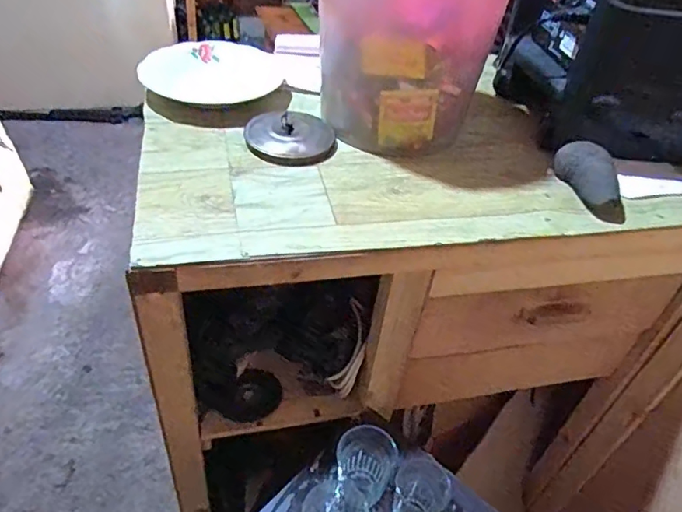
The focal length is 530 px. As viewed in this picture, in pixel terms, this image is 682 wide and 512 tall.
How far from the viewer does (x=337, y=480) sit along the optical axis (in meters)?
0.657

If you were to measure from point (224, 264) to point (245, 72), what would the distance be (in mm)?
462

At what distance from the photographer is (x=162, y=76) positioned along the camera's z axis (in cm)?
79.2

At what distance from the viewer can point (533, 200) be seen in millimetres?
694

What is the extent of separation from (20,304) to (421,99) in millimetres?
1695

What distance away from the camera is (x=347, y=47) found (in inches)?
26.61

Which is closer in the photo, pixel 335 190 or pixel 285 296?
pixel 335 190

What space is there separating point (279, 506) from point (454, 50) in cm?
61.3

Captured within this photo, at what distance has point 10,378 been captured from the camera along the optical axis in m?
1.613

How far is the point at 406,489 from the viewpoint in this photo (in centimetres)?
64.4

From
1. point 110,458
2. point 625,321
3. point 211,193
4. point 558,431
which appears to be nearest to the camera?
point 211,193

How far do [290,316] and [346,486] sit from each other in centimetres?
23.3

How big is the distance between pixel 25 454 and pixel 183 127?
1.192 metres

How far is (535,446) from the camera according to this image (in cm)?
116.0

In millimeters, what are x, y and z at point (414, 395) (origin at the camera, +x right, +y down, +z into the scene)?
(114, 218, 832)

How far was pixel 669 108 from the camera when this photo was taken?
72.1 centimetres

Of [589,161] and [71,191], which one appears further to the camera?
[71,191]

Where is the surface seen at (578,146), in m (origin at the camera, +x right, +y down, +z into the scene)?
(0.315, -0.145, 0.708)

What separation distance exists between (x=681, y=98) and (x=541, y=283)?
0.315 m

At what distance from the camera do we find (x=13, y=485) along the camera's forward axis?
1.405 m

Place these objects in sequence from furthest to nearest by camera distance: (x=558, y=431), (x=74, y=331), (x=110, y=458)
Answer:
(x=74, y=331), (x=110, y=458), (x=558, y=431)

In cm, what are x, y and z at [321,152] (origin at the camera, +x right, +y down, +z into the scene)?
(-2.6, -13.7, 70.9)

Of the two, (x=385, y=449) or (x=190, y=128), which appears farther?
(x=190, y=128)
